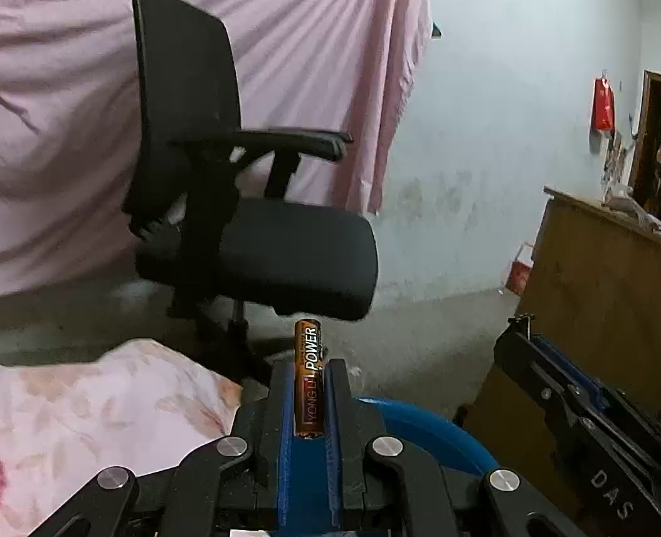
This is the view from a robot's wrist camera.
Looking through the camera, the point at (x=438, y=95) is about 133.0 cm away.
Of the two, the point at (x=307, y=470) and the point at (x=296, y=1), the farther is the point at (x=296, y=1).
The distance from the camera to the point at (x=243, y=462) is 7.1 cm.
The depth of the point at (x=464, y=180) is 158.8 cm.
